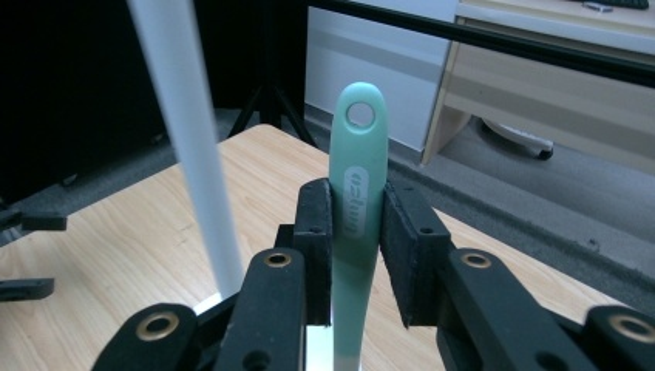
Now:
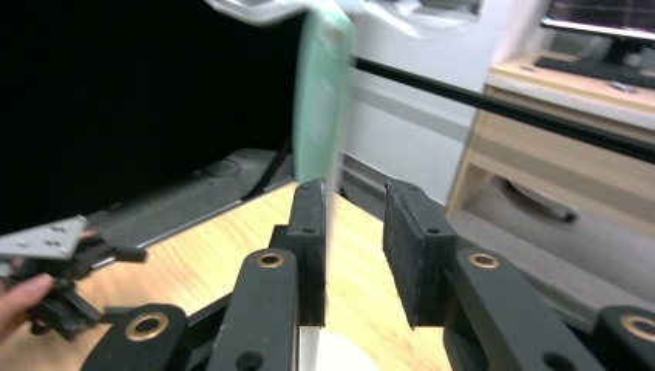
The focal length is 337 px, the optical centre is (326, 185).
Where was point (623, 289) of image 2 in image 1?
[595, 219]
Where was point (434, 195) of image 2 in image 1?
[410, 142]
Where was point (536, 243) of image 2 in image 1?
[513, 182]
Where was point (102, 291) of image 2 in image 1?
[19, 263]
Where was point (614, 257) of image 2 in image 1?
[586, 189]
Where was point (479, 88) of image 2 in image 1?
[451, 19]
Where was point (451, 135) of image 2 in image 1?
[423, 76]
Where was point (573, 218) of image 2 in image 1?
[547, 154]
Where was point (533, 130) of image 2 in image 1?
[507, 63]
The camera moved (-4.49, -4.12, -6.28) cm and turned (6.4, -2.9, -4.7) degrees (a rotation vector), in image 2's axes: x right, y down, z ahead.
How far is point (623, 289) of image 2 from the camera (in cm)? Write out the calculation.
Same point in image 1: (595, 219)
Lens distortion: small
Corrected for the turn = (595, 219) rotated by (-6.4, 2.9, 4.7) degrees = (625, 284)
Parallax in y = 284 - 289 = -5 px, too small to triangulate
Depth by eye ≈ 135.8 cm
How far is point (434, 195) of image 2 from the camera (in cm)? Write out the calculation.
Same point in image 1: (410, 142)
Lens distortion: small
Corrected for the turn = (410, 142) rotated by (-6.4, 2.9, 4.7) degrees = (429, 187)
Parallax in y = 187 - 195 = -8 px, too small to triangulate
Depth by eye ≈ 165.1 cm
